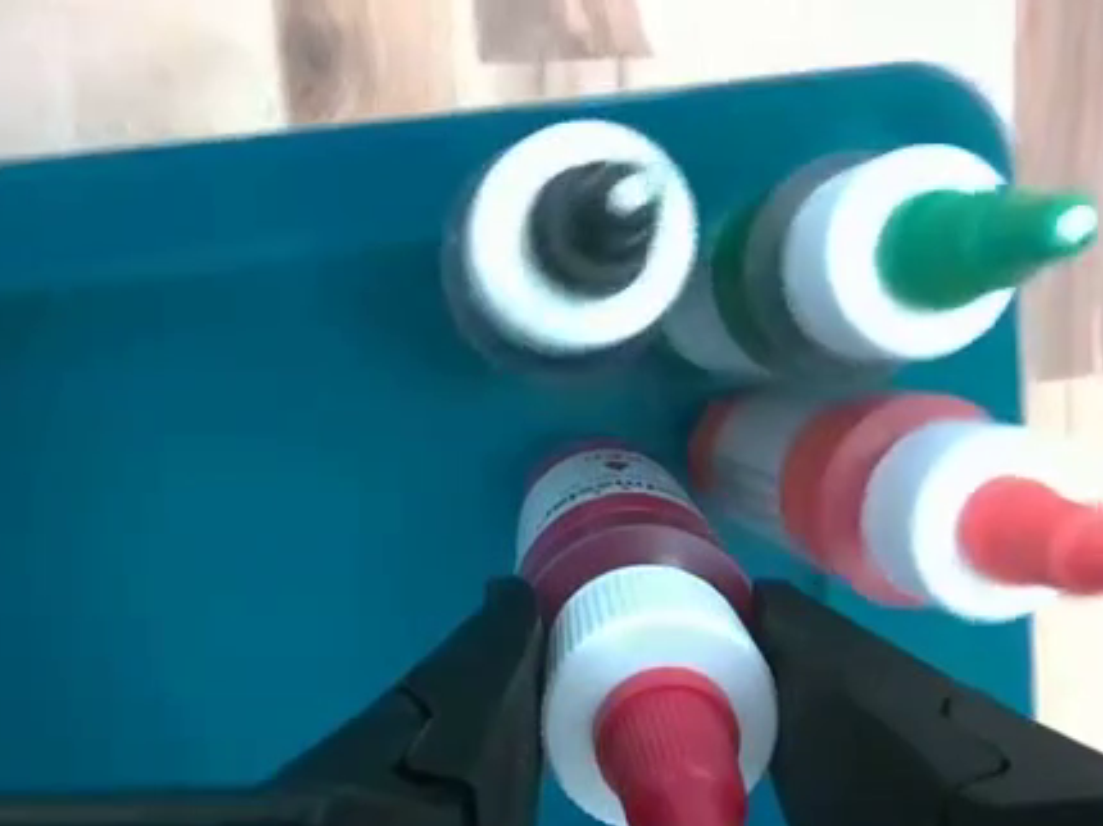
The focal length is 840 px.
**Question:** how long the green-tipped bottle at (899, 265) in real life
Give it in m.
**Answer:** Probably 0.025 metres.

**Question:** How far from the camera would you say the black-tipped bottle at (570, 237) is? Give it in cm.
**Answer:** The black-tipped bottle at (570, 237) sits about 9.6 centimetres away.

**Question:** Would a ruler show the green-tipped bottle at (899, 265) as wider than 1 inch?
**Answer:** No.

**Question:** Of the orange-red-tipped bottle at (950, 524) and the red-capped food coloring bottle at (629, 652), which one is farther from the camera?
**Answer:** Looks like the orange-red-tipped bottle.

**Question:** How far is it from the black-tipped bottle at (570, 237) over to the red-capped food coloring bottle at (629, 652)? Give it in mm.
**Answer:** approx 47 millimetres

